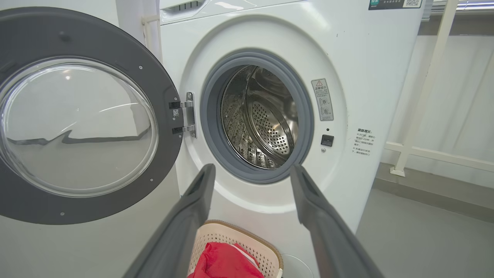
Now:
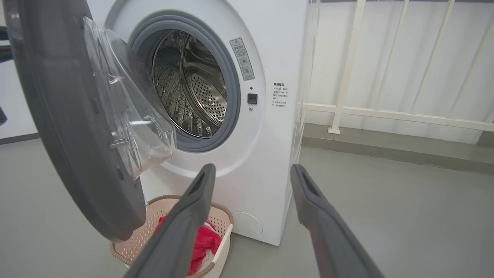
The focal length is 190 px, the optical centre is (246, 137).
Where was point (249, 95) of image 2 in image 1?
[324, 136]
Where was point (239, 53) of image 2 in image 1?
[320, 94]
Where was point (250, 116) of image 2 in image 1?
[321, 158]
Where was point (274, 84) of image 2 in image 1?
[358, 130]
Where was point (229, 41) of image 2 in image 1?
[311, 80]
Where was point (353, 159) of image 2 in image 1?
[421, 210]
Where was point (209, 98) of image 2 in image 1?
[266, 125]
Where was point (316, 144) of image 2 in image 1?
[374, 185]
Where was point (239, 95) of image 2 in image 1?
[312, 134]
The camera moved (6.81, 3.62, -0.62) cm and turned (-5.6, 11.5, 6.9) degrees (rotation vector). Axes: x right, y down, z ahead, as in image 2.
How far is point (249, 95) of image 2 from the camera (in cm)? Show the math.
In image 1: (324, 136)
Lens distortion: small
Corrected for the turn = (324, 136) rotated by (5.6, -11.5, -6.9) degrees = (281, 111)
Shift in x = 281 − 249 = 32 px
Pixels from centre = 281 − 246 = 35 px
Depth = (focal length × move right − pixels from centre × move ahead) / shift = (190 × 6.81 − 35 × (-0.62)) / 32 = (1293.9 − (-21.7)) / 32 = 1315.6 / 32 = 41.1 cm
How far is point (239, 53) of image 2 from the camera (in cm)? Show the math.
In image 1: (320, 94)
Lens distortion: small
Corrected for the turn = (320, 94) rotated by (5.6, -11.5, -6.9) degrees = (274, 71)
Shift in x = 274 − 239 = 35 px
Pixels from centre = 274 − 246 = 28 px
Depth = (focal length × move right − pixels from centre × move ahead) / shift = (190 × 6.81 − 28 × (-0.62)) / 35 = (1293.9 − (-17.36)) / 35 = 1311.26 / 35 = 37.5 cm
